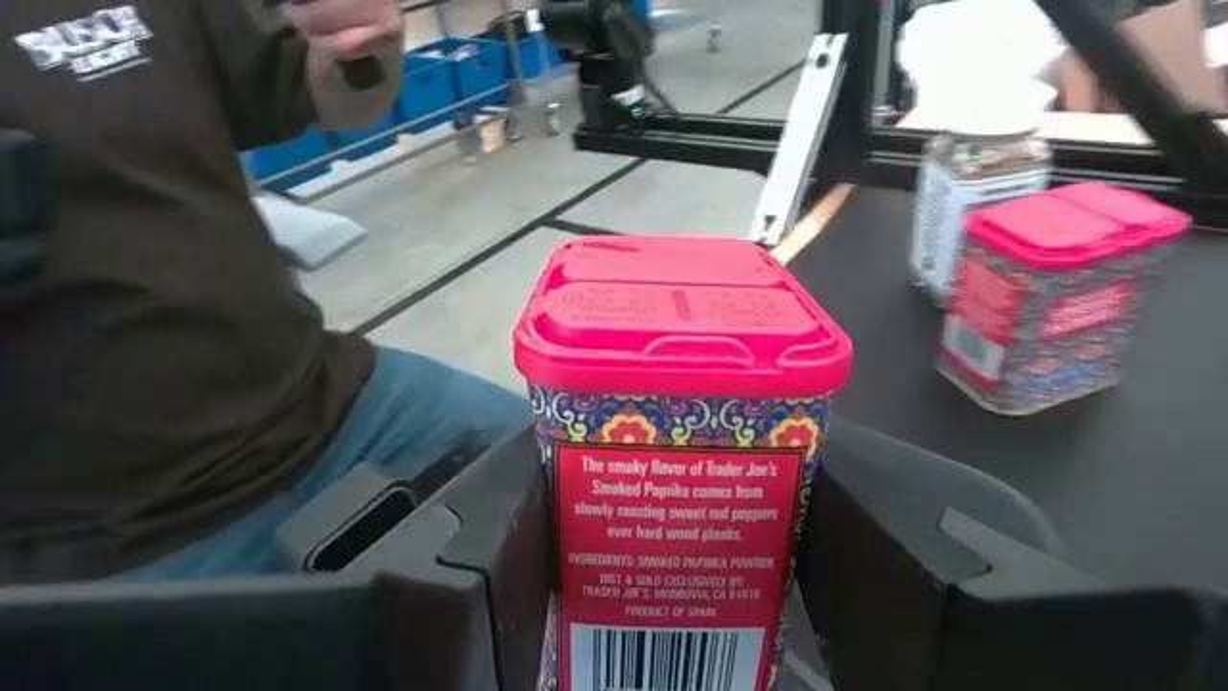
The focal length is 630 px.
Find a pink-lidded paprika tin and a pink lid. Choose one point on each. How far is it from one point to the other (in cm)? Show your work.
Pink-lidded paprika tin: at (684, 354), depth ~ 8.0 cm
Pink lid: at (662, 315), depth ~ 8.5 cm
Offset in the image plane ~ 0.6 cm
Depth offset = 8.5 - 8.0 = 0.5 cm
Total distance = sqrt(offset in the image plane**2 + depth offset**2) = sqrt(0.6**2 + 0.5**2) = 0.8 cm
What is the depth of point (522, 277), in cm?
199.4
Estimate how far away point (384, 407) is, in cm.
67.9
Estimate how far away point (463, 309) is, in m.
1.887
